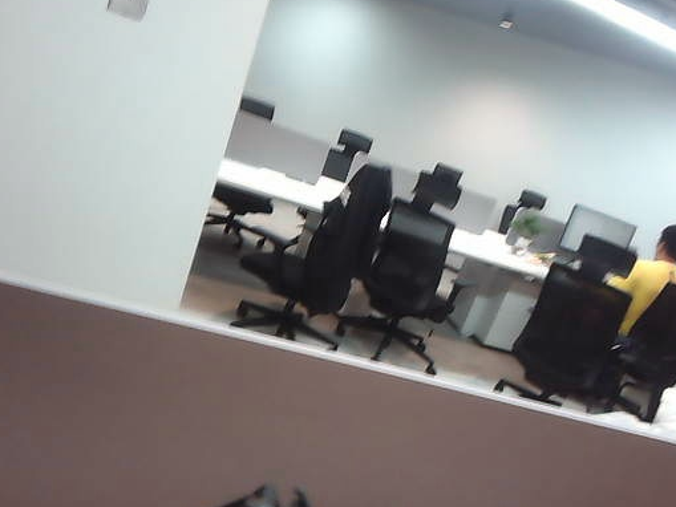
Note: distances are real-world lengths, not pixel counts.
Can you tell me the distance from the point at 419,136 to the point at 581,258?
9.245 feet

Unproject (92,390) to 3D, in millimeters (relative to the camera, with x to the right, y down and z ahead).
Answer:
(-275, 154, 675)

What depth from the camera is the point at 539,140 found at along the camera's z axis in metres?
5.826

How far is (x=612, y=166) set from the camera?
18.632ft

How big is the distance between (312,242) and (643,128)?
4.008m

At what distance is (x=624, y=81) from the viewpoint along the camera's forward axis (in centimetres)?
562.8

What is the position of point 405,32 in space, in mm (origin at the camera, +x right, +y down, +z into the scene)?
(640, -2087, 5760)

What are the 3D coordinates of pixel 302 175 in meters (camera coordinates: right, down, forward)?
(-0.253, -0.549, 4.267)

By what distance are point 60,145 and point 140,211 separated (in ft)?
1.343

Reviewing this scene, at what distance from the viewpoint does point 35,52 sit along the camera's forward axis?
1724 millimetres

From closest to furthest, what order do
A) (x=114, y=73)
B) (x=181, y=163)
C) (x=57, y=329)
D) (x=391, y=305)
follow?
1. (x=57, y=329)
2. (x=114, y=73)
3. (x=181, y=163)
4. (x=391, y=305)

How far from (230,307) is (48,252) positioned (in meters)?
1.580

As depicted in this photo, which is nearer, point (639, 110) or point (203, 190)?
point (203, 190)

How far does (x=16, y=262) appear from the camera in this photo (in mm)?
1939

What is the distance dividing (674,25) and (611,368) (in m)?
3.056

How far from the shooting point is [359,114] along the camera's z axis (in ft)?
19.231

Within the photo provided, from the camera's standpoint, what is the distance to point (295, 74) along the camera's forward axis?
5.795m

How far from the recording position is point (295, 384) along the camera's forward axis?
718 millimetres

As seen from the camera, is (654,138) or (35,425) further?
(654,138)

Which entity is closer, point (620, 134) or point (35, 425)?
point (35, 425)

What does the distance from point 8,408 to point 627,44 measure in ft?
20.160

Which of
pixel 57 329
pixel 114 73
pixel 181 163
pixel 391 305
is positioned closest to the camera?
pixel 57 329

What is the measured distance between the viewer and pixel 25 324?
2.090 ft
